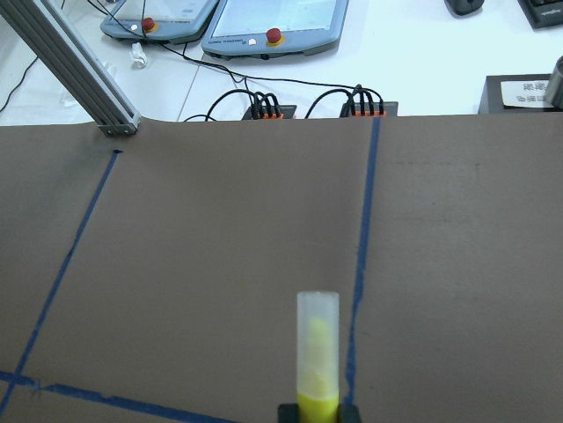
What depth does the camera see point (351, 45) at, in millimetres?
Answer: 799 mm
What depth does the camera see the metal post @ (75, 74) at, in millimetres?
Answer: 555 mm
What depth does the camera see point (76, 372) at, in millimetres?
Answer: 474 mm
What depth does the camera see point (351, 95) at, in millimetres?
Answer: 634 mm
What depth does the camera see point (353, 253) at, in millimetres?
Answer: 470 mm
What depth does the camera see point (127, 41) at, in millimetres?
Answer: 994 mm
